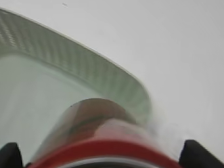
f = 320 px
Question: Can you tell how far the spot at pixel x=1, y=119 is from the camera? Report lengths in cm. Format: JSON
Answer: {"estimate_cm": 35.9}

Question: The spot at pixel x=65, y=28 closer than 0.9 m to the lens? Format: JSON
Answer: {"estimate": true}

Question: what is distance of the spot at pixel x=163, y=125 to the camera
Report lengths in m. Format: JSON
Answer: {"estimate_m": 0.361}

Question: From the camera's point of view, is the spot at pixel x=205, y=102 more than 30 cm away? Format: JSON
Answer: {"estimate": true}

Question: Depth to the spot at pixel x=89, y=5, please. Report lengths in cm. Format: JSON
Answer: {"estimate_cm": 39.3}

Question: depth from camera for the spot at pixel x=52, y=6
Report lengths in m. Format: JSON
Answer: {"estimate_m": 0.393}

